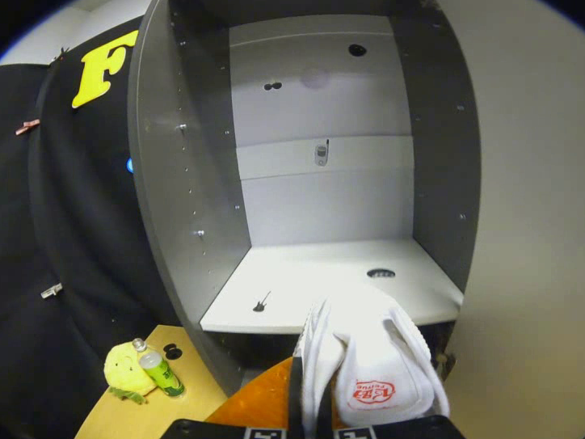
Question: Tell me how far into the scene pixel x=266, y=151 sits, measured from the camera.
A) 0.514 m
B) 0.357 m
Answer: A)

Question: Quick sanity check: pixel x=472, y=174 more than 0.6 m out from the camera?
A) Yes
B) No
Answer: B)

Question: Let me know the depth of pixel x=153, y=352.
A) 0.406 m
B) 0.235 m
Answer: A)

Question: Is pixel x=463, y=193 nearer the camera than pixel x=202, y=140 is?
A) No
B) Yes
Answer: B)

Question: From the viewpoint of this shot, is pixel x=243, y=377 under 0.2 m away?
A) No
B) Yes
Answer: A)

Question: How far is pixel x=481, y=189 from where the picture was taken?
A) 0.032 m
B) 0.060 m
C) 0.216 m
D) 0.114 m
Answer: C)

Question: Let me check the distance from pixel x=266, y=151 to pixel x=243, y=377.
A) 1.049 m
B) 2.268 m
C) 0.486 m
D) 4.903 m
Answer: C)

